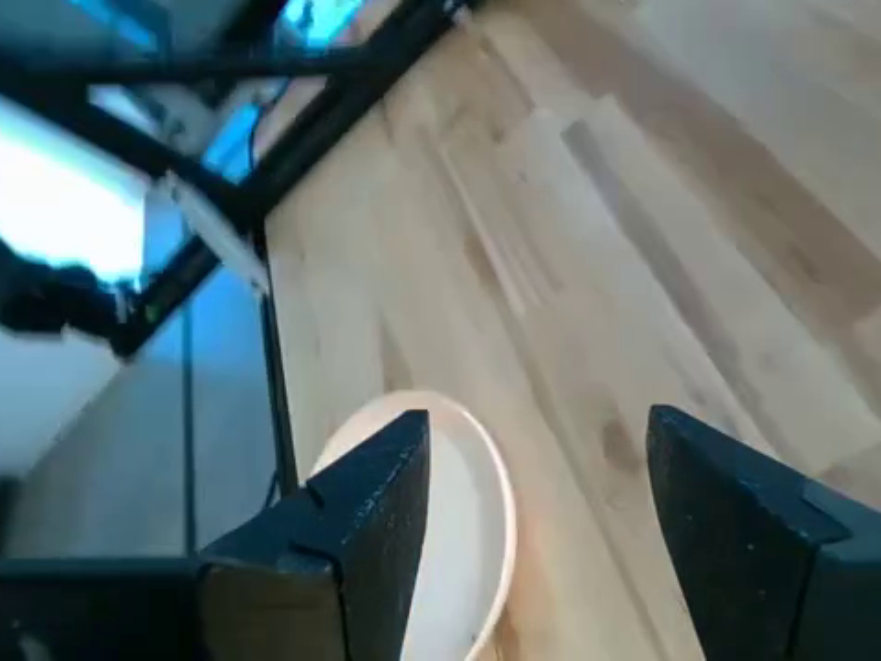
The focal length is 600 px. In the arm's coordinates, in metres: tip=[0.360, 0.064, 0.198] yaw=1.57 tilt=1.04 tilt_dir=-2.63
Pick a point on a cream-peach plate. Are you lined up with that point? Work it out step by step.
Cream-peach plate: at (443, 533)
Where the gripper would land if lowered vertically: (818, 554)
Gap right in the image: about -0.202 m
Gap up in the image: about 0.028 m
Image right, in the arm's axes = (cos(yaw), sin(yaw)) = (cos(1.57), sin(1.57)) = (0.001, 1.000)
Image up, in the arm's axes = (-sin(yaw), cos(yaw)) = (-1.000, 0.001)
Move = gap right * image right + gap up * image up = -0.202 * (0.001, 1.000) + 0.028 * (-1.000, 0.001) = (-0.028, -0.202) m
New position = tip + move = (0.360, 0.064) + (-0.028, -0.202) = (0.332, -0.138) m
Length of the move = sqrt((-0.028)^2 + (-0.202)^2) = 0.204 m
Lined up (within 0.02 m)? 0.204 >= 0.02, so no
